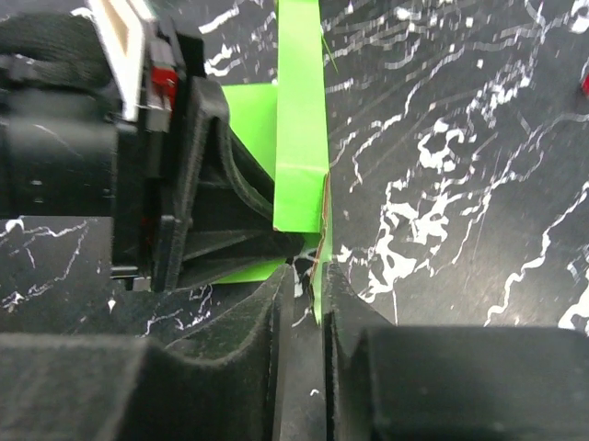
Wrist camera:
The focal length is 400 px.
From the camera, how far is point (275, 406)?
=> Point (275, 406) sits about 117 millimeters away.
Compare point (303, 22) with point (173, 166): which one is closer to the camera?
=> Point (173, 166).
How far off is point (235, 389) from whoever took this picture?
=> 65 millimeters.
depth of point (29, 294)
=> It's roughly 258 millimeters from the lens.
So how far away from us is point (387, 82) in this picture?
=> Its depth is about 306 millimeters.
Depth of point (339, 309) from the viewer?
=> Approximately 95 millimeters.
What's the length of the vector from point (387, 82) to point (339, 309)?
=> Roughly 255 millimeters.
